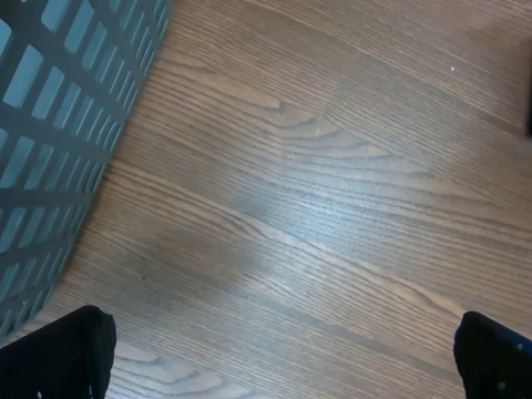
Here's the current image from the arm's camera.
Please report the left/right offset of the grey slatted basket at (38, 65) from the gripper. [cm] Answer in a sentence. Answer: The TCP must translate sideways to align with the grey slatted basket at (38, 65), by 11.0 cm to the left.
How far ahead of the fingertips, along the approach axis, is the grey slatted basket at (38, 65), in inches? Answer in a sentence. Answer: The approach depth from the fingertips to the grey slatted basket at (38, 65) is about 3.9 in.
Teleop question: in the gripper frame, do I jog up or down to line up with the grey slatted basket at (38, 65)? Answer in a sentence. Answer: To aim directly at the grey slatted basket at (38, 65), the end effector must shift, in its own frame, up.
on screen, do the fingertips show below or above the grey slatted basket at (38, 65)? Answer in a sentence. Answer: The fingertips appear below the grey slatted basket at (38, 65) in the photo.
